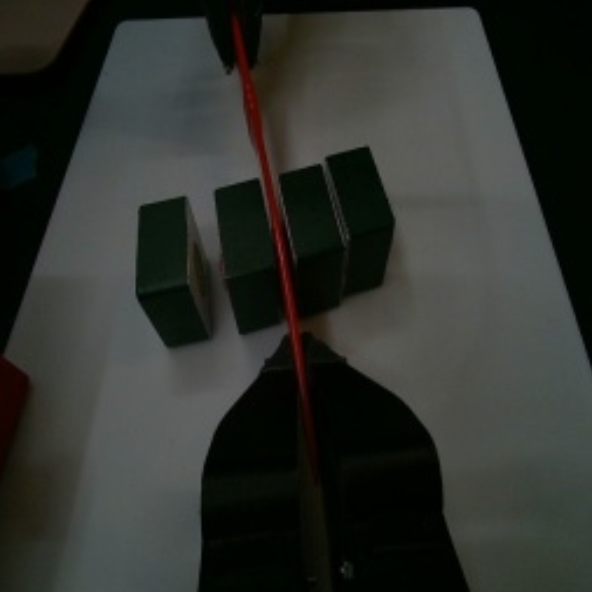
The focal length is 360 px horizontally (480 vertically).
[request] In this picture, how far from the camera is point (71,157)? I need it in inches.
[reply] I'd estimate 8.2 in.
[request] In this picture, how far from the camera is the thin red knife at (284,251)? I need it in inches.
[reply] I'd estimate 5.2 in.
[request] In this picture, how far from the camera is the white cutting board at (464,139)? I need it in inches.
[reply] I'd estimate 7.7 in.
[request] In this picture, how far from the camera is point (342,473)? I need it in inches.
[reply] I'd estimate 3.1 in.
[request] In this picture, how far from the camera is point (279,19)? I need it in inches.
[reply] I'd estimate 9.6 in.
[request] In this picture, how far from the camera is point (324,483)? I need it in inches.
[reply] I'd estimate 4.4 in.
